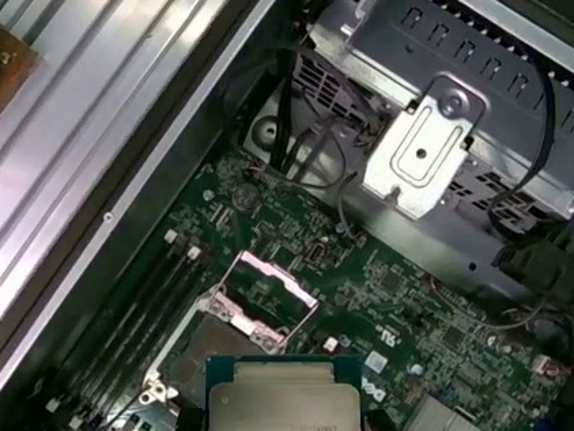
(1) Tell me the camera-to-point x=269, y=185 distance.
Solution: 40.4 cm.
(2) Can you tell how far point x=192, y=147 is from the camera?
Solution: 34.7 cm.
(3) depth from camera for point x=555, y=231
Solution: 33.7 cm.
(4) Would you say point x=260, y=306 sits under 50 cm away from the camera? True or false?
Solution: True.
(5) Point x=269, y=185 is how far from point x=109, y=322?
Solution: 15.5 cm.
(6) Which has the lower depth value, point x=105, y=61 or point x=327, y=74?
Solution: Point x=327, y=74.
